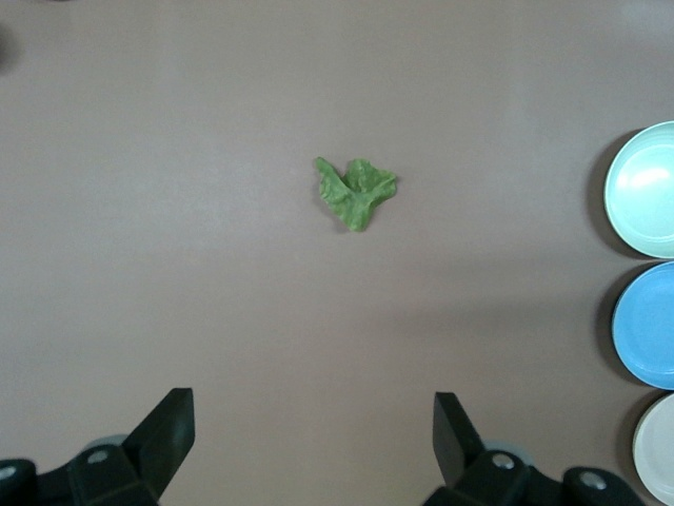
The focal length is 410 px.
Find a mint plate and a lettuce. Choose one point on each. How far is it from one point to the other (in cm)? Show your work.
Mint plate: at (646, 190), depth ≈ 60.9 cm
Lettuce: at (356, 192), depth ≈ 60.2 cm
Difference across the image ≈ 43.7 cm
Depth difference = 60.9 - 60.2 = 0.7 cm
Total distance = √(difference across the image² + depth difference²) = √(43.7² + 0.7²) = 43.7 cm
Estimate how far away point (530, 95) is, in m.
0.61
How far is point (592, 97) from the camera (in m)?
0.61
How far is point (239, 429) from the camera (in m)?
0.65
